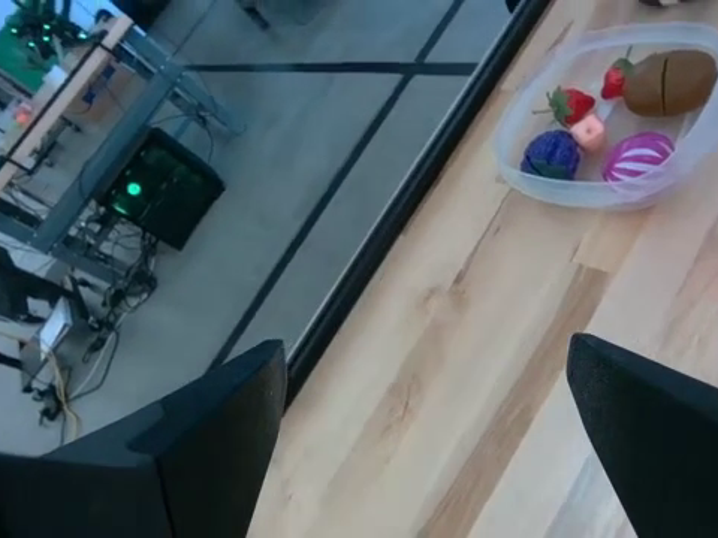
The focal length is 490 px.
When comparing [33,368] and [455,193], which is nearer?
[455,193]

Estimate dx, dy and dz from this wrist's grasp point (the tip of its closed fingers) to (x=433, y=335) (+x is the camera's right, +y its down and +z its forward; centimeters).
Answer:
(5.3, 4.0, 32.9)

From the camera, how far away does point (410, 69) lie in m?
2.250

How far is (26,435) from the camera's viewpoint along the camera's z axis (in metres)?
2.840

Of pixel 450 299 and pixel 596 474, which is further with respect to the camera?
pixel 450 299

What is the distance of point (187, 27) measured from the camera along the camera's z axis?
4220 millimetres

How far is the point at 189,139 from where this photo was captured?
121.63 inches

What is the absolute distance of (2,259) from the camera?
2736 millimetres

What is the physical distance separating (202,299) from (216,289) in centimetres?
9.8

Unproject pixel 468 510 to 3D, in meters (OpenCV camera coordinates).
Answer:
(0.080, 0.176, 0.346)

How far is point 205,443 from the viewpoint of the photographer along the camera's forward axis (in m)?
0.070

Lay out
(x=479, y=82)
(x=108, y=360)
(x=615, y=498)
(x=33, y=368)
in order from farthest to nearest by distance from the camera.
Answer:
(x=33, y=368), (x=108, y=360), (x=479, y=82), (x=615, y=498)

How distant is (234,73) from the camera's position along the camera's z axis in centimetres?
359.6

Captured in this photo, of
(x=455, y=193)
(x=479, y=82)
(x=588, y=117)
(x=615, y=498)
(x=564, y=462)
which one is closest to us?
(x=615, y=498)

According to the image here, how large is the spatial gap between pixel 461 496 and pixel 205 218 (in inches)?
104.11

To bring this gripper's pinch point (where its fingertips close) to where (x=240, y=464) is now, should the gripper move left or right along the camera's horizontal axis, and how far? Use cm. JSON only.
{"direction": "left", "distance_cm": 3.5}

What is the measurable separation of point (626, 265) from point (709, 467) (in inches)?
13.34

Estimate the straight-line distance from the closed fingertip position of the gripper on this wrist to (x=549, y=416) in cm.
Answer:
27.9

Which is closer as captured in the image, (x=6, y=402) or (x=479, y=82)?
(x=479, y=82)

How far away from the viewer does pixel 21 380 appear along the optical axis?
315.4 centimetres

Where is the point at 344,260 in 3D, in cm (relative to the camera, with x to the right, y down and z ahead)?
(-5.3, -3.1, 188.4)

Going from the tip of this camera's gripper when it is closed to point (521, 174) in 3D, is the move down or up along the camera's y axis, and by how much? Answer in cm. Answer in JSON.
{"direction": "up", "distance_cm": 10.0}

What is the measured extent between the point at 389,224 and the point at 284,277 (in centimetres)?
158.5

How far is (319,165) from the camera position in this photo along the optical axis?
2.319 m

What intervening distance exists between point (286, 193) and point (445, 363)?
2.060 m

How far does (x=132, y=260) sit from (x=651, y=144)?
3.018 m

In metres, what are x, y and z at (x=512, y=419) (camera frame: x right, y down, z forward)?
(0.116, 0.113, 0.359)
